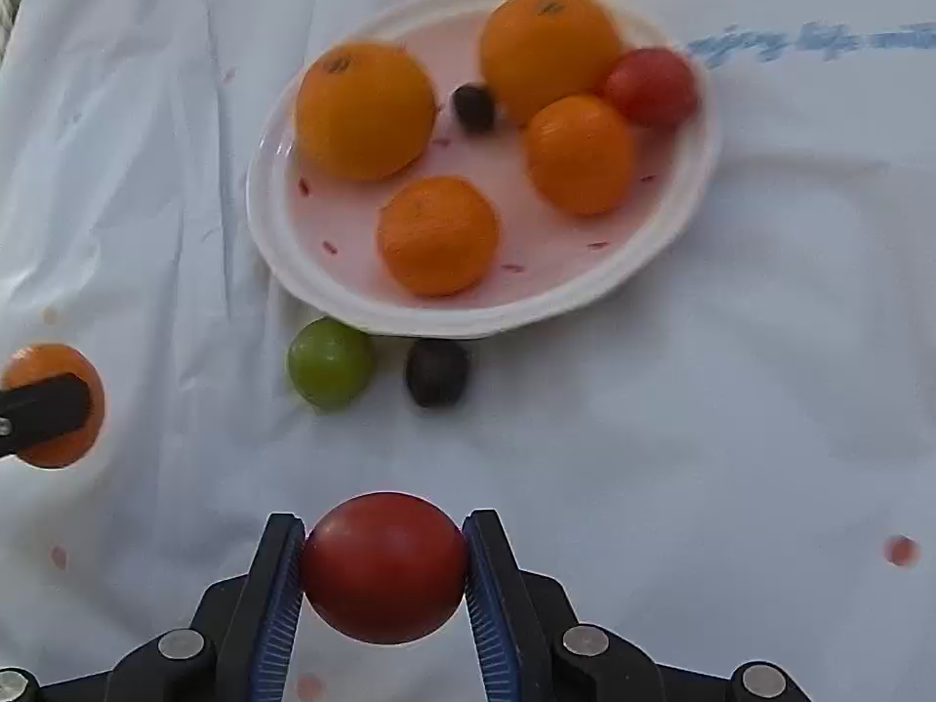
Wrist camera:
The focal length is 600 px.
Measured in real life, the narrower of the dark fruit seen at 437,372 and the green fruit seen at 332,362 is the dark fruit.
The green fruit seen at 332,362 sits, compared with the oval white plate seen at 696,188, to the left in the photo.
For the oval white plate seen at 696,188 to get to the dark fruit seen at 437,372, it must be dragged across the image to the left.
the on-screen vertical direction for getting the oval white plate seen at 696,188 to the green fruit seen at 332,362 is down
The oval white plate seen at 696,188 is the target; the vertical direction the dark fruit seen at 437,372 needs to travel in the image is up.
